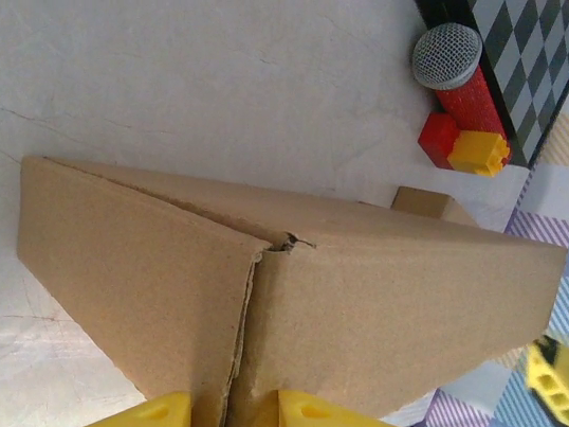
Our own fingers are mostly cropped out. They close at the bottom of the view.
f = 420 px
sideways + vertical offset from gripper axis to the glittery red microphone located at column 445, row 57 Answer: Right: 17.1 cm / up: 7.0 cm.
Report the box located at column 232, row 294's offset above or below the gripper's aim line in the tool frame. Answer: Up: 2.8 cm.
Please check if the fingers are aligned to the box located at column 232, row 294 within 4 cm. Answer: Yes.
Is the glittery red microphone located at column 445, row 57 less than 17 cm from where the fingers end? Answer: No.
